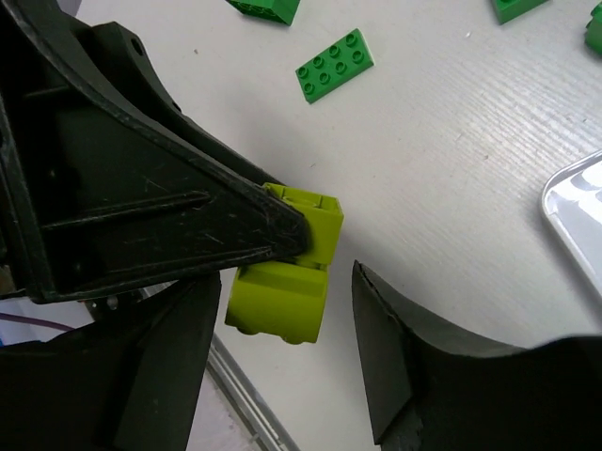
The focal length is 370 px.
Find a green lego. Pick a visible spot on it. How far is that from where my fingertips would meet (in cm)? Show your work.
Where the fingertips would meet: at (285, 272), depth ≈ 14.9 cm
Green lego: at (345, 58), depth ≈ 30.1 cm
Ahead = object depth - fingertip depth = 30.1 - 14.9 = 15.2 cm
Right of the fingertips ≈ 4.3 cm
Down from the fingertips ≈ -15.8 cm
Straight-line distance = sqrt(ahead^2 + right^2 + down^2) = sqrt(15.2^2 + 4.3^2 + (-15.8)^2) = 22.3 cm
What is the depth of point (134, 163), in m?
0.116
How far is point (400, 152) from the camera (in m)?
0.289
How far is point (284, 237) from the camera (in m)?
0.122
